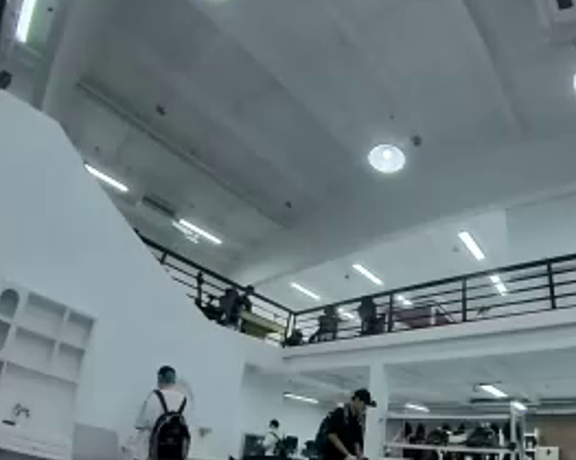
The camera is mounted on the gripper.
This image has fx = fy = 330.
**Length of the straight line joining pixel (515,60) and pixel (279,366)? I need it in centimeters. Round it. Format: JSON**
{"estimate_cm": 668}

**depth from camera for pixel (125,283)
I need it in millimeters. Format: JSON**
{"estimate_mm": 3689}

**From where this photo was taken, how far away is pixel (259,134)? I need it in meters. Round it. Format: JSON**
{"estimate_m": 6.55}

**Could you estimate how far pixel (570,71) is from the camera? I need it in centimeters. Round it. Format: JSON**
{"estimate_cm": 363}

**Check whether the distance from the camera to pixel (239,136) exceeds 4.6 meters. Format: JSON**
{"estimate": true}

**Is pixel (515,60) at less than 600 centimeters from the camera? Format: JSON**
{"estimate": true}

